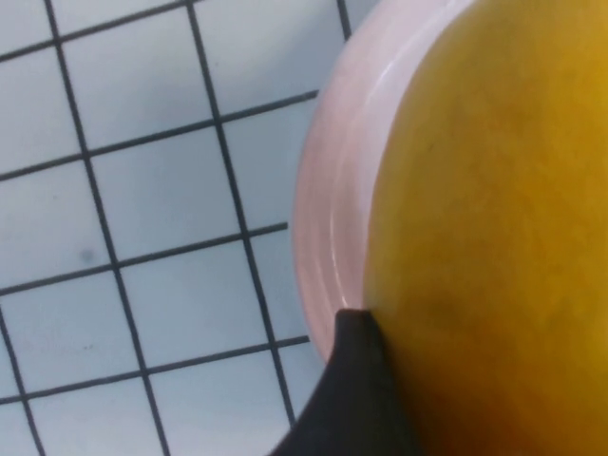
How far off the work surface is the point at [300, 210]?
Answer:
16 mm
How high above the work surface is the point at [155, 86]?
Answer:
0 mm
